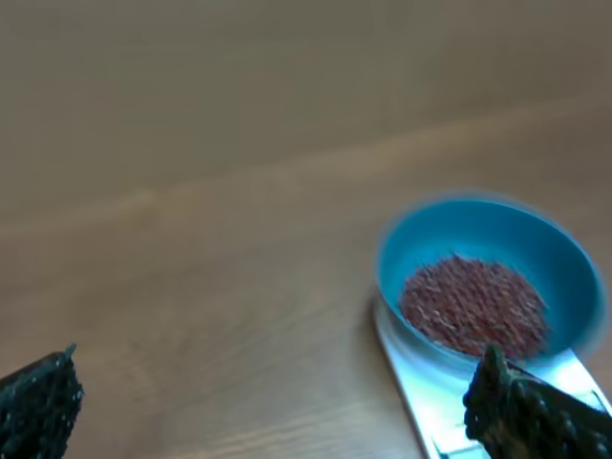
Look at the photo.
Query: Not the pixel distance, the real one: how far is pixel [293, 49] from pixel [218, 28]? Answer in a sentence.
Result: Pixel [293, 49] and pixel [218, 28] sit about 95 mm from each other.
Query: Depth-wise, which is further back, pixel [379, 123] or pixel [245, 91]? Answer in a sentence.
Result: Seen from the camera, of pixel [379, 123] and pixel [245, 91] the further one is pixel [379, 123].
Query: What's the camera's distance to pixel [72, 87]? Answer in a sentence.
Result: The distance from the camera to pixel [72, 87] is 468 mm.
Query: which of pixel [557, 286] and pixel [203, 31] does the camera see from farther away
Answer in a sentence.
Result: Comparing how far pixel [557, 286] and pixel [203, 31] are from the camera, the farther is pixel [203, 31].
